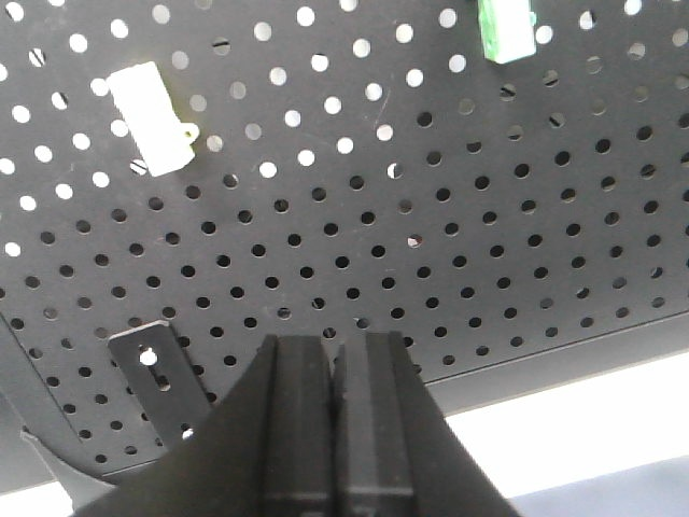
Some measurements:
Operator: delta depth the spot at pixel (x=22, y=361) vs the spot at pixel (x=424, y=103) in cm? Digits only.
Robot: 4.0
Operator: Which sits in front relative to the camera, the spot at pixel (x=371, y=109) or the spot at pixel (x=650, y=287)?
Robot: spot at pixel (x=371, y=109)
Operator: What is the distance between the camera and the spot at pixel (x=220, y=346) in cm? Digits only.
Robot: 23.5
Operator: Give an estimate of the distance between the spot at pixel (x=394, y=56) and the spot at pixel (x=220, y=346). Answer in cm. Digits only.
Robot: 14.1
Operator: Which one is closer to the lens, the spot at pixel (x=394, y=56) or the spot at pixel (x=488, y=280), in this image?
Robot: spot at pixel (x=394, y=56)
